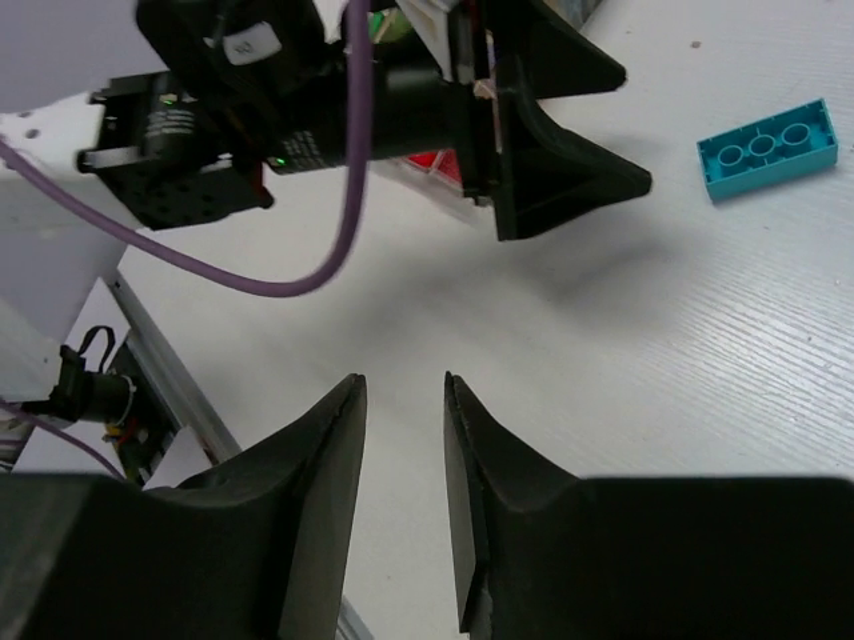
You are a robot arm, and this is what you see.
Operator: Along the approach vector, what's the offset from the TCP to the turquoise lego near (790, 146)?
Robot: roughly 7.0 in
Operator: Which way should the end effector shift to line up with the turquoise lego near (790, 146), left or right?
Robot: right
